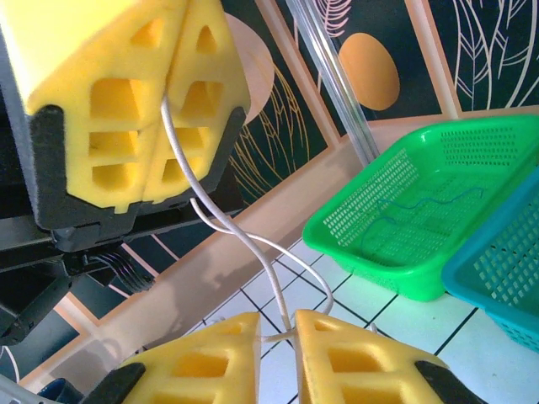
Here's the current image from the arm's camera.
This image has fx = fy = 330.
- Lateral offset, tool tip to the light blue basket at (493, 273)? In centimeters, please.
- 24.2 cm right
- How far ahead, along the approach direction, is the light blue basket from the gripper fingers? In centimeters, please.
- approximately 22.3 cm
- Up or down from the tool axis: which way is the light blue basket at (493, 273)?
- down
